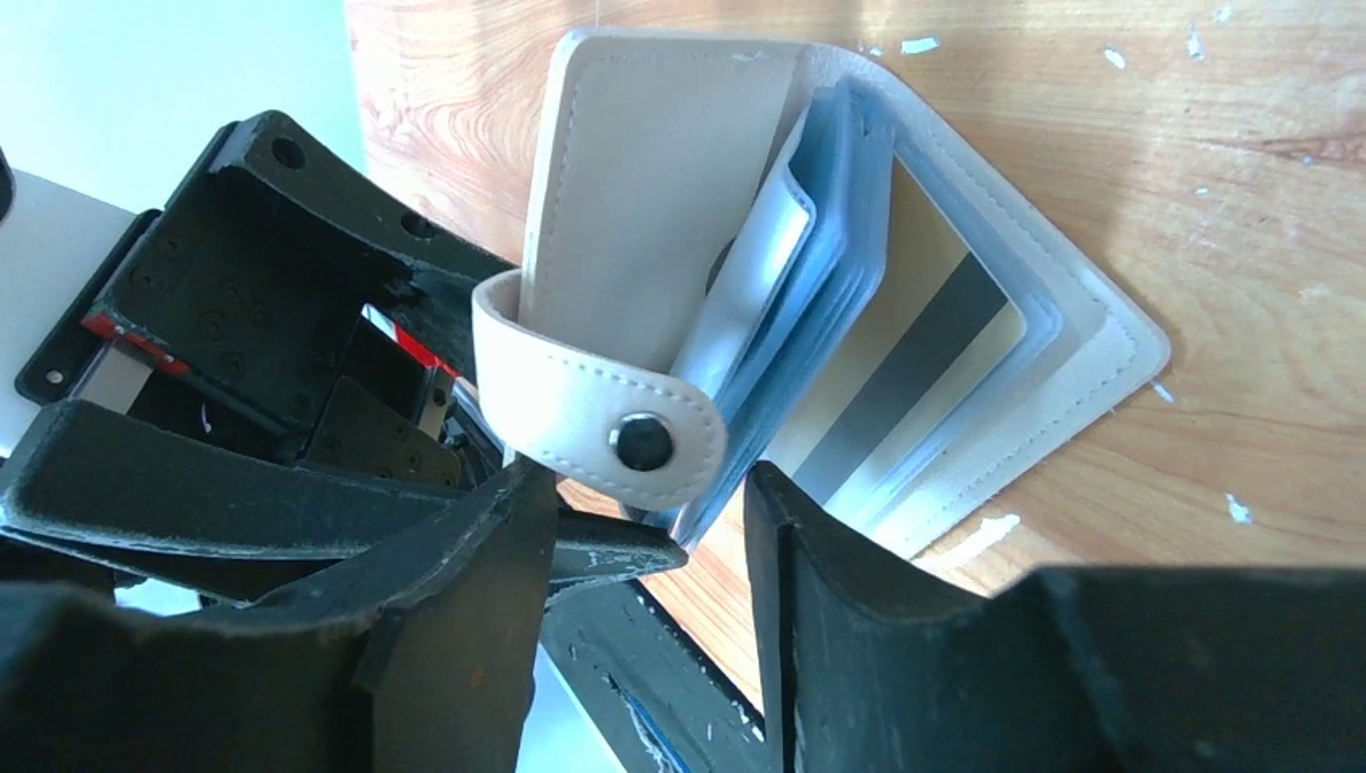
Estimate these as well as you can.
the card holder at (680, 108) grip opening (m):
0.109
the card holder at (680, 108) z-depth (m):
0.116
